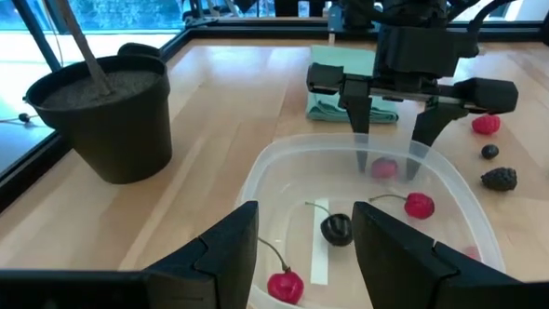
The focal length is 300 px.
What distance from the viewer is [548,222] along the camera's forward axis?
0.807 feet

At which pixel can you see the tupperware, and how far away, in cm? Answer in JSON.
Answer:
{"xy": [257, 181], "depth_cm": 23.9}

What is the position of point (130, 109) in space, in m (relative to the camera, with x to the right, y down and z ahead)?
(-0.121, -0.038, 0.256)

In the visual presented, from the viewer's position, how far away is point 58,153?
34.0 centimetres

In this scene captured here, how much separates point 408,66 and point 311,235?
0.15 m

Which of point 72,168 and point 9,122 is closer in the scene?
point 72,168

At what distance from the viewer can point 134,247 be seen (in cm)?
23.6

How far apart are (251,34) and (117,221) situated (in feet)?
1.66

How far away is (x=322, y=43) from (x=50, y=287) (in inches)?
24.98

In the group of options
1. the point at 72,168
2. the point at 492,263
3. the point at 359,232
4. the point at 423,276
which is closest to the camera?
the point at 423,276

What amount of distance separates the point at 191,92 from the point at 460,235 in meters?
0.39

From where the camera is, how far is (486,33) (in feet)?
1.91

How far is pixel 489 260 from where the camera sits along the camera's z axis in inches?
7.05

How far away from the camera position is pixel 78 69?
301 millimetres

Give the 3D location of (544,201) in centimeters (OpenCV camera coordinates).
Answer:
(24.4, 4.2, 26.5)

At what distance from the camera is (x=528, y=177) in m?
0.29

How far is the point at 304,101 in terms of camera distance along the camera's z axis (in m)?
0.43

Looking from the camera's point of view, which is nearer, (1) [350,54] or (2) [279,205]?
(2) [279,205]
